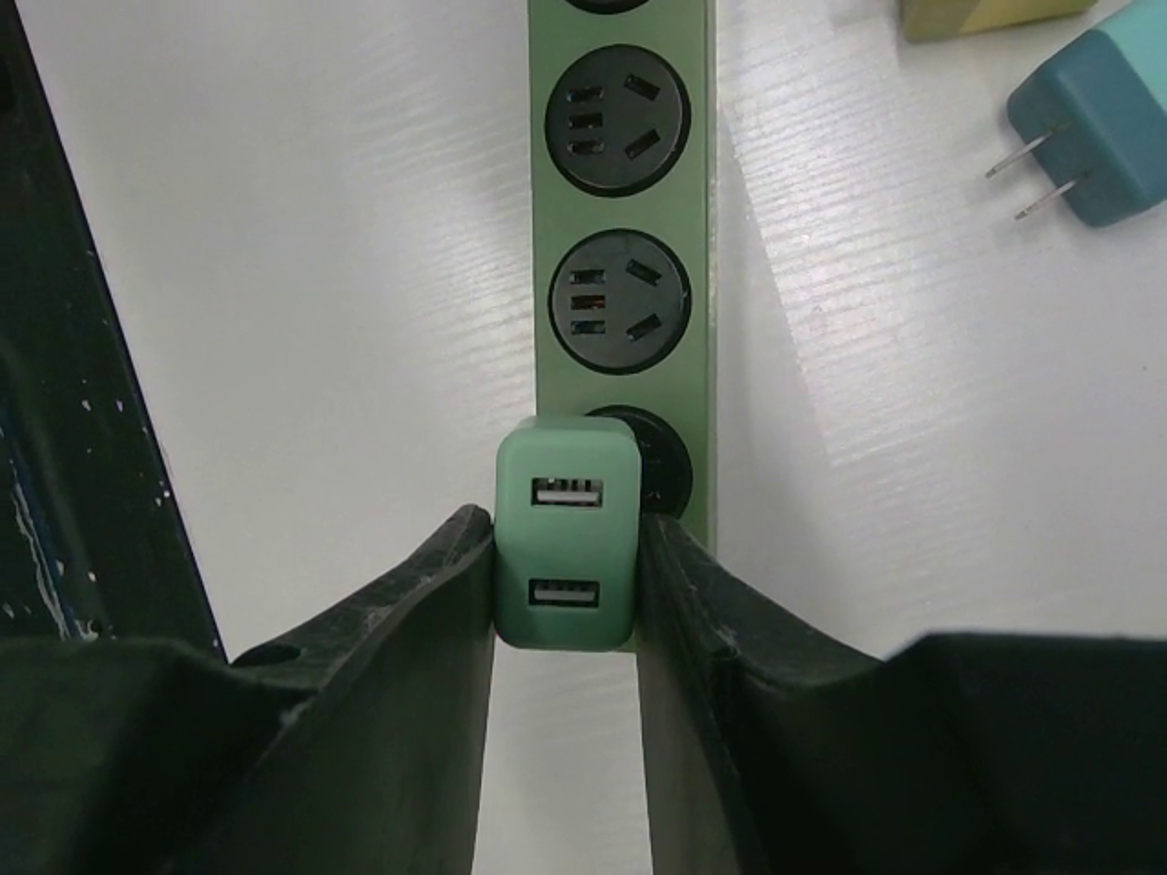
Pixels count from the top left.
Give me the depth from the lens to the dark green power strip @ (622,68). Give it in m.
Estimated at 0.175 m.
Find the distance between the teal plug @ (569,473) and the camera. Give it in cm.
It's 12.6 cm away.
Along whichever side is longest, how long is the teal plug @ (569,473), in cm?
4.2 cm or so.
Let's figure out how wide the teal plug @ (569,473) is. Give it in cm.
2.5 cm, roughly.
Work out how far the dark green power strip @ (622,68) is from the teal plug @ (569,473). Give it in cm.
Looks like 10.9 cm.
